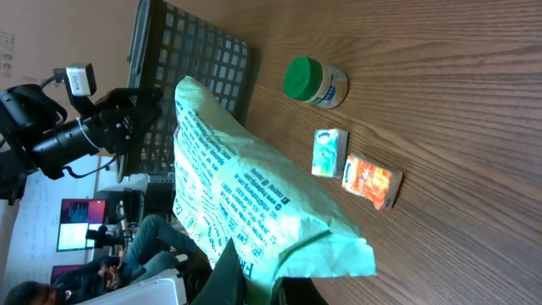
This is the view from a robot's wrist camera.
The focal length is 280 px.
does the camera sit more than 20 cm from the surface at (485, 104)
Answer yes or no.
yes

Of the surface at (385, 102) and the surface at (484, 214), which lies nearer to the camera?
the surface at (484, 214)

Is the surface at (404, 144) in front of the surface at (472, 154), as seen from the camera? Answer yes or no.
no

